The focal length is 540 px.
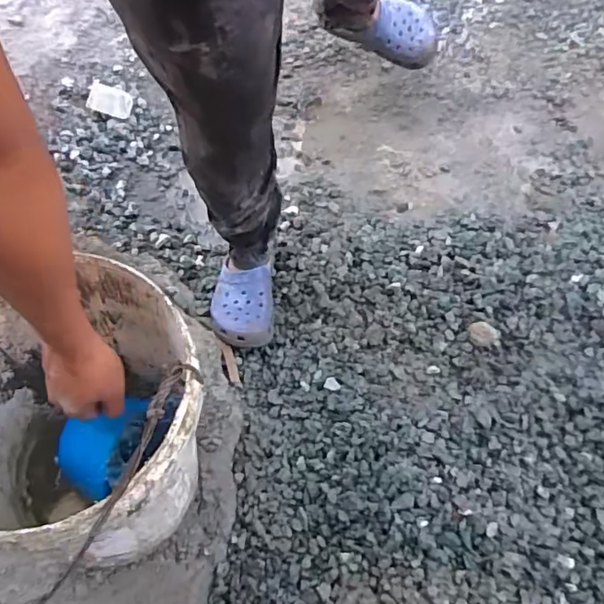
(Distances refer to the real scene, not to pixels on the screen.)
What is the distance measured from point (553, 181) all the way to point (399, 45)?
0.450 metres

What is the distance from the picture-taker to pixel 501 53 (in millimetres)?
1411

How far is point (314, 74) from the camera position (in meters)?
1.377

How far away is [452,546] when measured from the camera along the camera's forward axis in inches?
30.50

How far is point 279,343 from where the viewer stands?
1020mm

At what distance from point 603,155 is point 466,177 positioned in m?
0.323

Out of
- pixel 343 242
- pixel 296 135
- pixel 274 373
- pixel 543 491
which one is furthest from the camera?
pixel 296 135

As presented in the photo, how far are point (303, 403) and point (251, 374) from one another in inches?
4.43

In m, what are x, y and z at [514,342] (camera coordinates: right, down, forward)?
(0.348, 0.068, 0.936)

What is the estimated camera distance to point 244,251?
100.8 centimetres

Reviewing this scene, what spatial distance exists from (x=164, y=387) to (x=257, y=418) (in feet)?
1.462

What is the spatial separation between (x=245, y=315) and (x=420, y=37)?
28.28 inches

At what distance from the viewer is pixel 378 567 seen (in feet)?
2.504

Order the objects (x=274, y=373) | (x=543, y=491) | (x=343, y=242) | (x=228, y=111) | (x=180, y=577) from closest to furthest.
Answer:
1. (x=228, y=111)
2. (x=180, y=577)
3. (x=543, y=491)
4. (x=274, y=373)
5. (x=343, y=242)

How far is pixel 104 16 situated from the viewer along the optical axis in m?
1.358

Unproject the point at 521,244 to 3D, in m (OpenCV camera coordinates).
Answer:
(0.430, -0.112, 1.127)

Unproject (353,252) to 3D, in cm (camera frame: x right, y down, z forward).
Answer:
(10.3, -10.0, 113.1)

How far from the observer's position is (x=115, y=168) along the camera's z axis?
47.19 inches

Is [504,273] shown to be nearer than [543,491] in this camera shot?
No

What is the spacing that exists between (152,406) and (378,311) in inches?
23.25

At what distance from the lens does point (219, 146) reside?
653mm

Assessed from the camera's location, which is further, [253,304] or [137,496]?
[253,304]

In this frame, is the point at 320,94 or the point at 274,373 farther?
the point at 320,94
